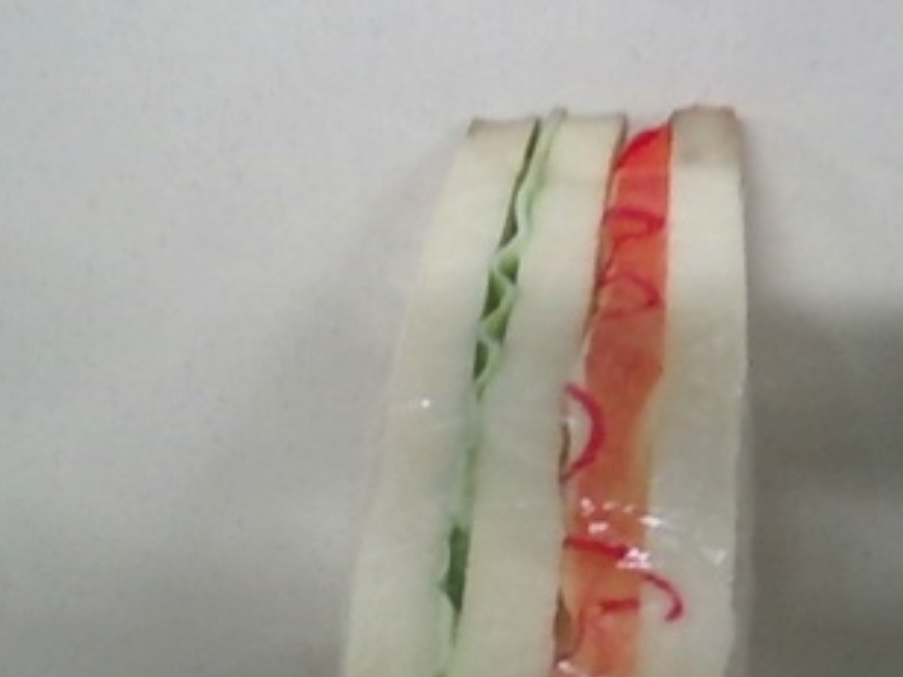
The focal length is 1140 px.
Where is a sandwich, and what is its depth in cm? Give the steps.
Pixel: (557, 604)
Endpoints: (348, 608), (739, 634)
Size in pixels = √((739 - 348)² + (634 - 608)²) = 392 px
True size ≈ 4.8 cm
Depth = focal length × true size / size in pixels = 1140 × 4.8 / 392 = 14.0 cm
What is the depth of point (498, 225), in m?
0.174
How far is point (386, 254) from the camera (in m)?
0.205
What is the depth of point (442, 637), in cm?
13.6
